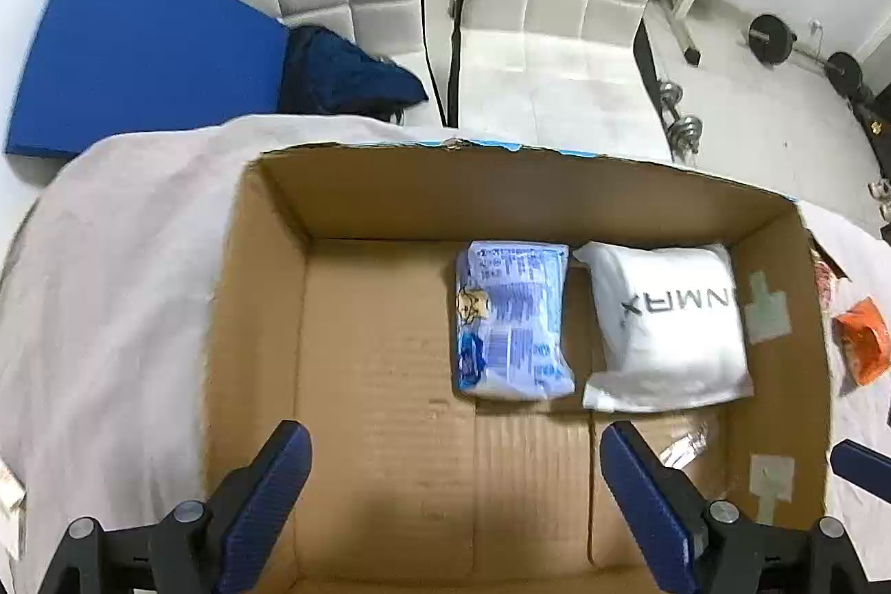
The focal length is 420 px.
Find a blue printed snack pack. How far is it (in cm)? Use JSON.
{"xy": [512, 323], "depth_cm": 24.2}
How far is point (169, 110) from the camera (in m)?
0.395
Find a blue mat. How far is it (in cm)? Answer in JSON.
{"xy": [134, 55], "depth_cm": 32.0}
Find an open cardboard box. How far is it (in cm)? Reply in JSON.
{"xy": [259, 323], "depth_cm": 20.7}
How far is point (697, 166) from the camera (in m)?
1.197
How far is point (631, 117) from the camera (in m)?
0.706
